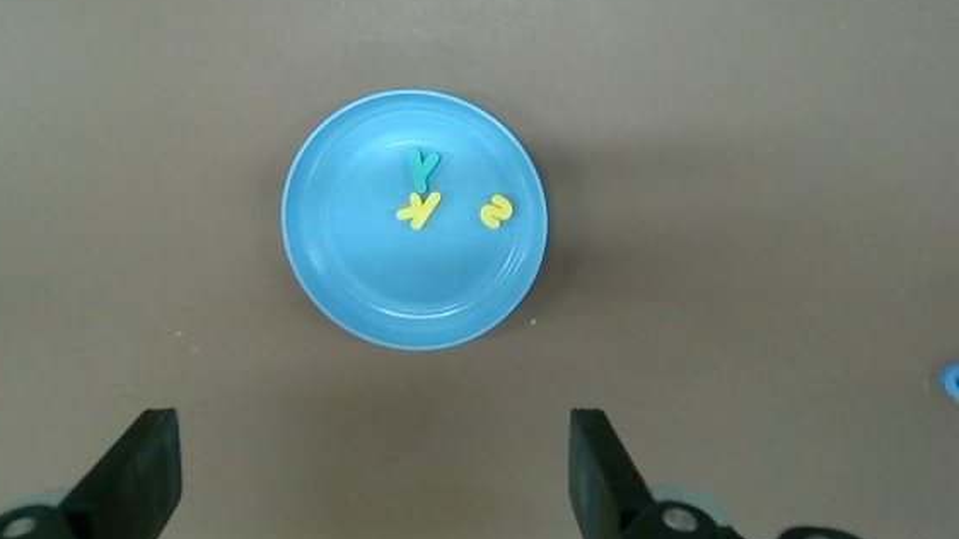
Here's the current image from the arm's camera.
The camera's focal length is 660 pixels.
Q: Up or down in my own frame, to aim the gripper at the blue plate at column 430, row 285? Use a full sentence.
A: In the gripper's frame, the vertical direction toward the blue plate at column 430, row 285 is down.
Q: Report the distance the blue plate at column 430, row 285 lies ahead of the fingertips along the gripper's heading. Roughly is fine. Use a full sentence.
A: For the fingertips to be even with the blue plate, the arm must advance 34 centimetres.
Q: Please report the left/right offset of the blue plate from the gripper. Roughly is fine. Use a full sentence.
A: The side-to-side move that centers the gripper on the blue plate is 2 centimetres to the right.
